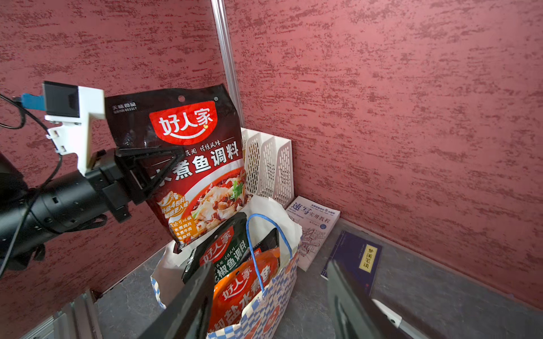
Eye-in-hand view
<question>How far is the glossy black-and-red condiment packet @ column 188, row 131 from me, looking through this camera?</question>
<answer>28.4 cm</answer>
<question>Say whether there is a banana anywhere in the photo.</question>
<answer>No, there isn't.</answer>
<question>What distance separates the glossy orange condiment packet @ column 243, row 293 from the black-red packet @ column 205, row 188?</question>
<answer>20.4 cm</answer>
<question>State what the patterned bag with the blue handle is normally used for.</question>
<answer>It is normally used for carrying and holding items such as groceries.</answer>
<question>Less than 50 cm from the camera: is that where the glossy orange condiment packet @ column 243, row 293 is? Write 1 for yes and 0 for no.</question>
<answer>1</answer>
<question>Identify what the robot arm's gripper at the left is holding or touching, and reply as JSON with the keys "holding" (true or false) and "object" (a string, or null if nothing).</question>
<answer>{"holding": true, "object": "black and red food packet"}</answer>
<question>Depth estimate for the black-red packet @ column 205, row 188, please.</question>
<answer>31.7 cm</answer>
